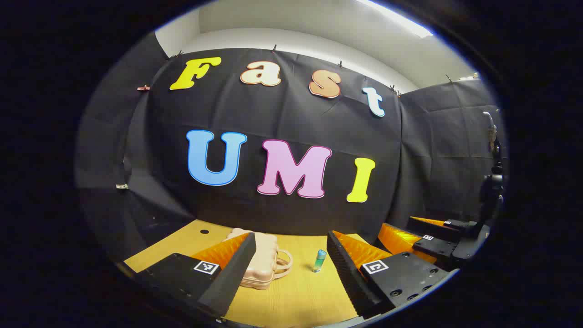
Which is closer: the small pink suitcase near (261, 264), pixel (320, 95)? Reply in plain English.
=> It's the small pink suitcase near (261, 264).
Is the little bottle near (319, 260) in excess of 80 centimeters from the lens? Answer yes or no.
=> No.
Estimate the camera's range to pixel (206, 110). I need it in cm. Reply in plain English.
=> 61.9 centimeters or so.
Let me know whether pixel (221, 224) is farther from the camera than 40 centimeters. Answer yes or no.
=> Yes.
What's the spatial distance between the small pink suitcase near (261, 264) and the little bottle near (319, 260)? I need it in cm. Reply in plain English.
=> Just about 21.4 centimeters.
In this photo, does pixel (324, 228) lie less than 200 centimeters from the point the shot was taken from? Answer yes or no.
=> Yes.
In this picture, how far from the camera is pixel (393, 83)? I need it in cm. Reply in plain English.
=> That's 90.7 centimeters.
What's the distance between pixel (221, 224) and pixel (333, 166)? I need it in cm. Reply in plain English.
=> It's about 77.1 centimeters.
